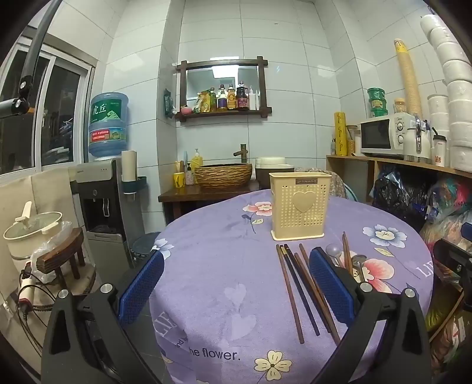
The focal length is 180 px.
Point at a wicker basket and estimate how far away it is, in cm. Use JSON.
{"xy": [220, 176], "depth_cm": 103.9}
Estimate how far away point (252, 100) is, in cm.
126.0
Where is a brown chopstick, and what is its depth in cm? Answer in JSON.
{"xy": [279, 251], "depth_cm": 36.6}
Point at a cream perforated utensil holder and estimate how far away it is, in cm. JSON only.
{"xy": [300, 193], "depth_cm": 38.4}
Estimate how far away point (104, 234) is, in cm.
83.0
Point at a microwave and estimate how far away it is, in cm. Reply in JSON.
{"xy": [382, 133], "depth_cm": 79.1}
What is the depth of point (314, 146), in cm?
142.4
